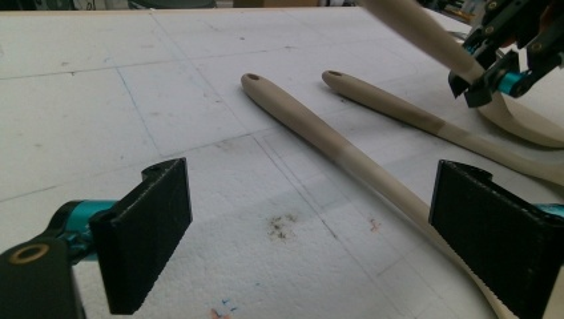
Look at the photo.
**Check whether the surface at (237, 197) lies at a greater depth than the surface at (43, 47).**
No.

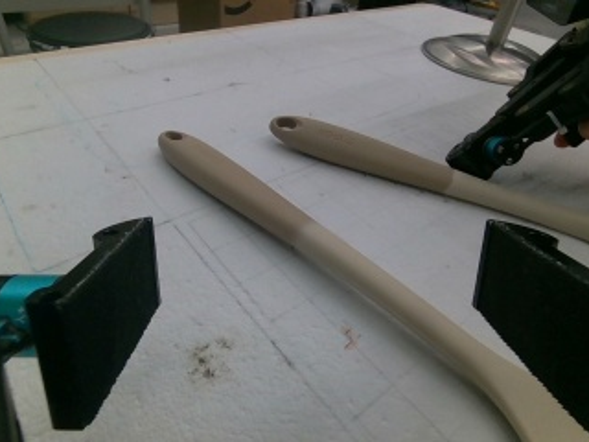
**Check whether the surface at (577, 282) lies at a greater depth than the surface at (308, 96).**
No.

